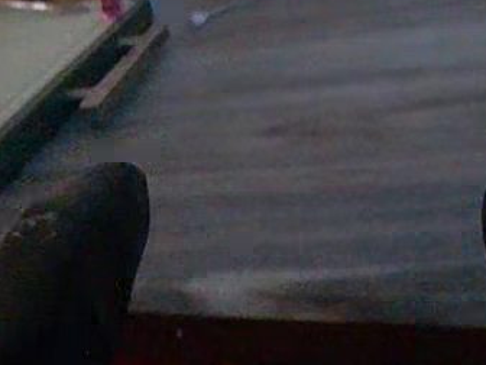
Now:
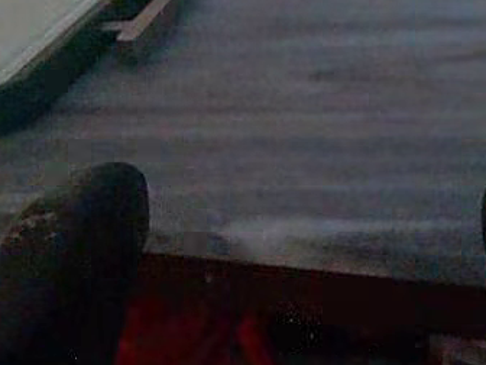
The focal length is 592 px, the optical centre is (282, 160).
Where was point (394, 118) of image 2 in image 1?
[348, 168]
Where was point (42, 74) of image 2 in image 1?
[8, 144]
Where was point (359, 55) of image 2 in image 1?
[315, 109]
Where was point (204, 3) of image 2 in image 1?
[166, 66]
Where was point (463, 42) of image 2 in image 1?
[413, 92]
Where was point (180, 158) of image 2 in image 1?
hidden
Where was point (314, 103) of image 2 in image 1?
[273, 158]
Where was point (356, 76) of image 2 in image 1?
[312, 129]
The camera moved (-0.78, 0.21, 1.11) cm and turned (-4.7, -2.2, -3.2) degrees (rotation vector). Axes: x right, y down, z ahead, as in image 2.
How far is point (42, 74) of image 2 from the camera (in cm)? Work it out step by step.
In image 1: (8, 144)
Lens distortion: small
With the camera's turn undone = (8, 144) rotated by (4.7, 2.2, 3.2) degrees = (36, 81)
Disparity in y = 81 - 74 = 7 px, too small to triangulate
Depth by eye ~ 28.8 cm
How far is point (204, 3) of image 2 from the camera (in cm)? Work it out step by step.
In image 1: (166, 66)
Lens distortion: small
With the camera's turn undone = (166, 66) rotated by (4.7, 2.2, 3.2) degrees = (195, 10)
Disparity in x = 195 - 204 = -9 px, too small to triangulate
Depth by eye ~ 39.5 cm
